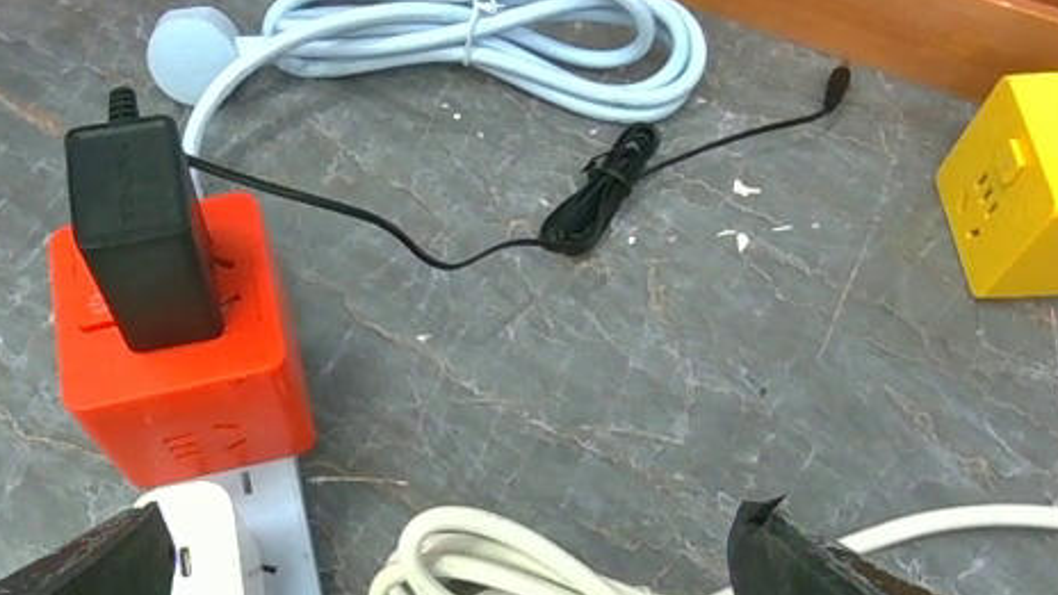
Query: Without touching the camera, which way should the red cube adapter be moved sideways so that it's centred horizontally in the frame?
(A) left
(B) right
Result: (B)
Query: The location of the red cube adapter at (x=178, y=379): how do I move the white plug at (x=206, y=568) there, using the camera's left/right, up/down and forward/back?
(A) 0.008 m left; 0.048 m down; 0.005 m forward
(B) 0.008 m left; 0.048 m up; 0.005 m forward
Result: (B)
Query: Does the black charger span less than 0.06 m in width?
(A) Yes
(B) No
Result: (A)
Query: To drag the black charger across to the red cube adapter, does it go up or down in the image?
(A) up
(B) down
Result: (B)
